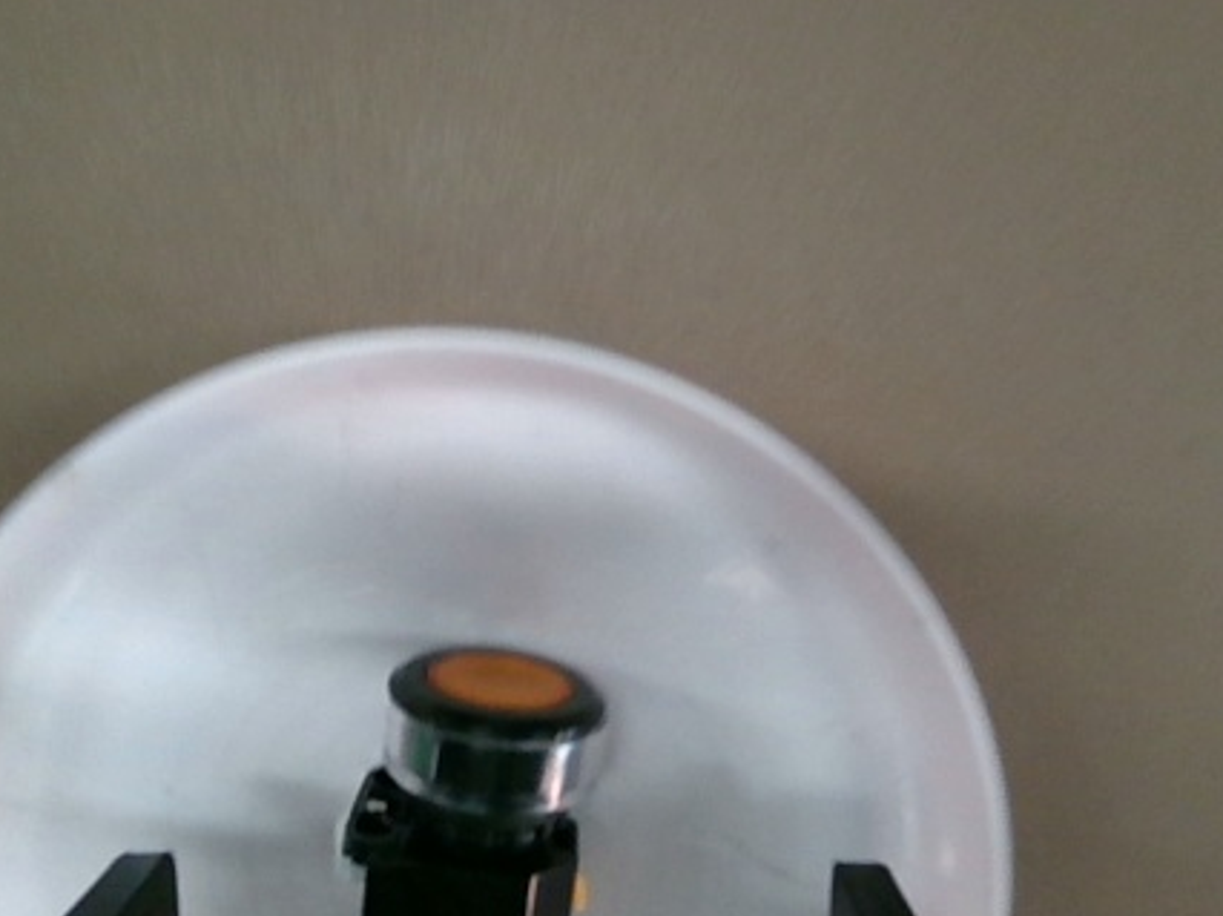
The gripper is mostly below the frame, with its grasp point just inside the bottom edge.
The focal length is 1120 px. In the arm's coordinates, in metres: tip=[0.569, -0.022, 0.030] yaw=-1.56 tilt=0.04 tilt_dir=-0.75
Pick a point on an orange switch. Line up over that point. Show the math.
Orange switch: at (472, 905)
Going straight down, the gripper lands at: (515, 864)
Offset right in the image ≈ -0.006 m
Offset up in the image ≈ -0.006 m
Image right, in the arm's axes = (cos(yaw), sin(yaw)) = (cos(-1.56), sin(-1.56)) = (0.011, -1.000)
Image up, in the arm's axes = (-sin(yaw), cos(yaw)) = (1.000, 0.011)
Move = offset right * image right + offset up * image up = -0.006 * (0.011, -1.000) + (-0.006) * (1.000, 0.011) = (-0.006, 0.006) m
Goal = tip + move = (0.569, -0.022) + (-0.006, 0.006) = (0.563, -0.016) m
Length of the move = sqrt((-0.006)^2 + 0.006^2) = 0.008 m
Lined up to begin with (within 0.02 m)? 0.008 < 0.02, so yes
